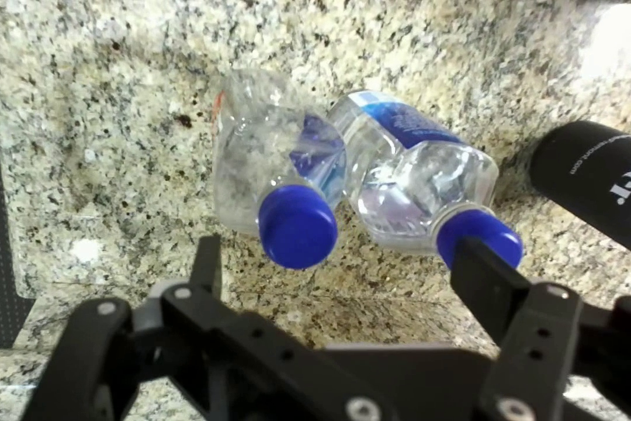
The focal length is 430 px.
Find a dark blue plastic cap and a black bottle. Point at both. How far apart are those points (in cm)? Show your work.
Dark blue plastic cap: at (297, 224), depth: about 15.9 cm
Black bottle: at (580, 165), depth: about 32.2 cm
Gap across the image: about 23.0 cm
Depth gap = 32.2 - 15.9 = 16.3 cm
Total distance = sqrt(gap across the image^2 + depth gap^2) = sqrt(23.0^2 + 16.3^2) = 28.2 cm
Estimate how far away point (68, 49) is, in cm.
28.6
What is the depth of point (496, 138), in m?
0.356
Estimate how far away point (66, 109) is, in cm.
30.4
